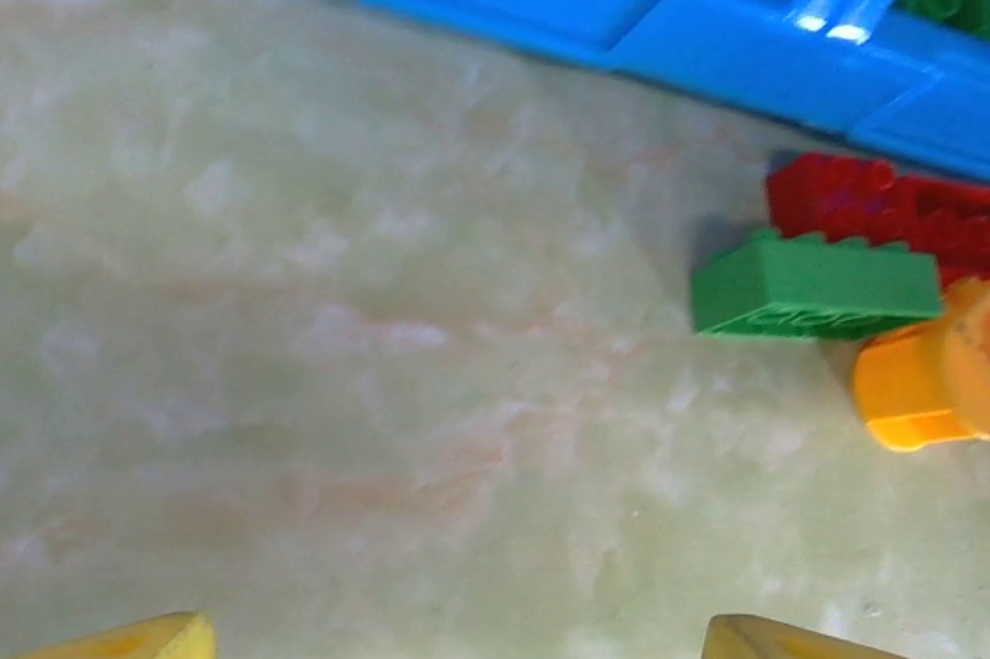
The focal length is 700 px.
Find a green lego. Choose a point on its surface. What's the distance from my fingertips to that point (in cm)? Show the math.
Where the fingertips would meet: at (458, 606), depth ≈ 9.5 cm
Green lego: at (801, 288), depth ≈ 18.9 cm
Forward = object depth - fingertip depth = 18.9 - 9.5 = 9.4 cm
Right of the fingertips ≈ 9.4 cm
Down from the fingertips ≈ -5.6 cm
Straight-line distance = √(forward² + right² + down²) = √(9.4² + 9.4² + (-5.6)²) = 14.4 cm
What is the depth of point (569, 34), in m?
0.179
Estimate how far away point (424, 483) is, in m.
0.181
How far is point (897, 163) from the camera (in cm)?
23.8
